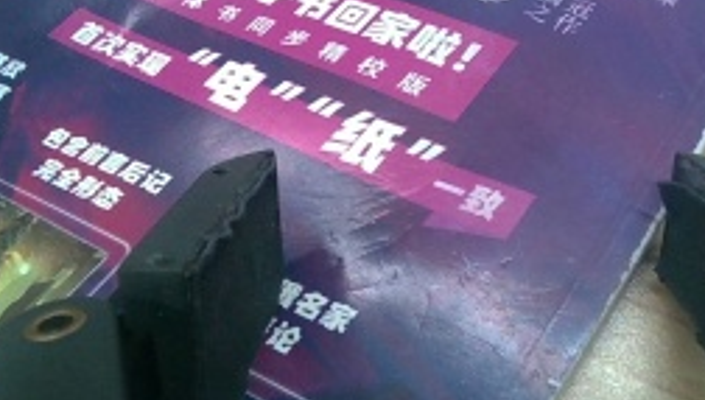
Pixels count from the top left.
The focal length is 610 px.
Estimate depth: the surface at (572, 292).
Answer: about 9.5 centimeters
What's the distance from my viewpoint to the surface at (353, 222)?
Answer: about 10.8 centimeters
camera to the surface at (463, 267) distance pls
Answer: about 10.0 centimeters
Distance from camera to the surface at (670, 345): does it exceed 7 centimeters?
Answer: yes
